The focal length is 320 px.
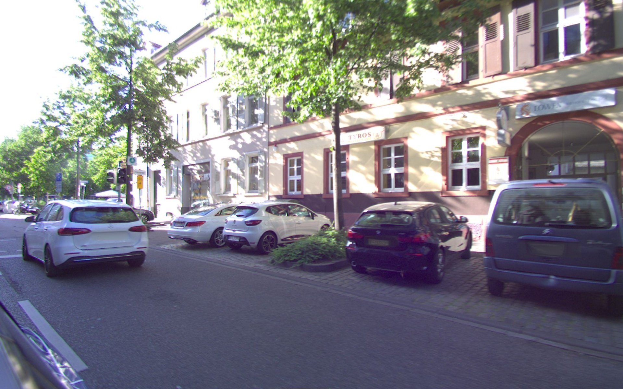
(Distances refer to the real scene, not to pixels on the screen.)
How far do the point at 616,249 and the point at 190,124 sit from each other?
77.5 feet

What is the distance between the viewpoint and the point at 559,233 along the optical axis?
431cm

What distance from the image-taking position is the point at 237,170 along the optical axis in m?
19.7

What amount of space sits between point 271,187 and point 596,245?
1471 cm

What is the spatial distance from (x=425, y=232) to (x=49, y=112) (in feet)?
97.6

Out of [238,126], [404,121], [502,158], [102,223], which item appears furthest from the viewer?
[238,126]

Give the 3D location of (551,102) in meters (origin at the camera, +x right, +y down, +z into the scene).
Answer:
(7.15, -2.59, 9.45)

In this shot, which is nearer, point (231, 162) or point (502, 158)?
point (502, 158)

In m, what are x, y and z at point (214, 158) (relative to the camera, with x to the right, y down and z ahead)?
(-6.10, -2.27, 21.38)

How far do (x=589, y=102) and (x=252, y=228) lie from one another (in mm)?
9865

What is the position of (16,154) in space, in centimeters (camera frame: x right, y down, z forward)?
(-3703, -489, 4124)

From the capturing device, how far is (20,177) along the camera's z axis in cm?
4119

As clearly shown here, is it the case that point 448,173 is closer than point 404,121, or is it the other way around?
point 448,173

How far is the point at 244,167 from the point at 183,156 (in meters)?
7.58

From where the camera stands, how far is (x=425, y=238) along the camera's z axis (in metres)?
5.64

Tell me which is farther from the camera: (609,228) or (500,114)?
(500,114)

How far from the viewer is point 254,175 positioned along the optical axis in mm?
19242

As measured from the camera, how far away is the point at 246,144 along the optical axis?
1920 cm

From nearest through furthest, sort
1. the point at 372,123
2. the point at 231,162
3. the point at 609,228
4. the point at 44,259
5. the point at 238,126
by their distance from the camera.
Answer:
the point at 609,228 → the point at 44,259 → the point at 372,123 → the point at 238,126 → the point at 231,162

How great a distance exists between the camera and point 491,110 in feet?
35.0

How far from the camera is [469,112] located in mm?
11109

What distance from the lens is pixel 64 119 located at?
2518 centimetres

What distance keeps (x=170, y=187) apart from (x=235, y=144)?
9.48 meters
